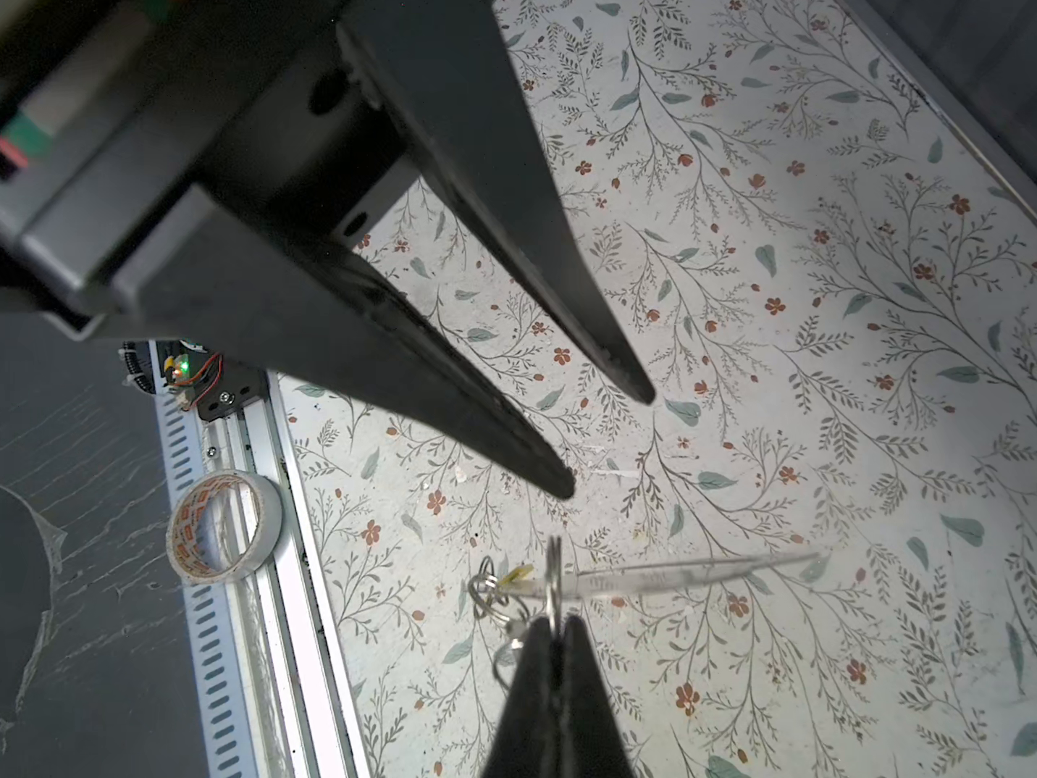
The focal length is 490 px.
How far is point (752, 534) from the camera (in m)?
0.397
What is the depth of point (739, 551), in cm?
39.4
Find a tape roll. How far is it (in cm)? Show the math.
Location: (271, 521)
Edge pixels: (168, 529), (283, 523)
Apparent span = √((283 − 168)² + (529 − 523)²) = 115 px
Physical span ≈ 9.9 cm
Depth = focal length × physical span ÷ apparent span = 490 × 9.9 ÷ 115 = 42.2 cm
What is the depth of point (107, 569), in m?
0.458
